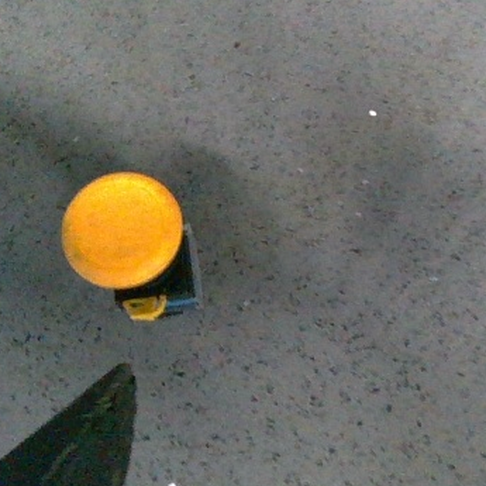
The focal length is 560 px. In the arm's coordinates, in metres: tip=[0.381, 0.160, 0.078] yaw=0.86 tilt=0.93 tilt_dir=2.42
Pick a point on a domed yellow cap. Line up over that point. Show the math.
Domed yellow cap: pixel (123, 219)
Going straight down, the gripper lands at: (305, 445)
Gap right in the image ≈ -0.057 m
Gap up in the image ≈ 0.056 m
Image right, in the arm's axes = (cos(yaw), sin(yaw)) = (cos(0.86), sin(0.86)) = (0.652, 0.758)
Image up, in the arm's axes = (-sin(yaw), cos(yaw)) = (-0.758, 0.652)
Move = gap right × image right + gap up × image up = -0.057 × (0.652, 0.758) + 0.056 × (-0.758, 0.652) = (-0.080, -0.007) m
Target = tip + move = (0.381, 0.160) + (-0.080, -0.007) = (0.301, 0.153) m
Length of the move = √((-0.080)² + (-0.007)²) = 0.080 m
Already lined up (within 0.02 m)? 0.080 ≥ 0.02, so no
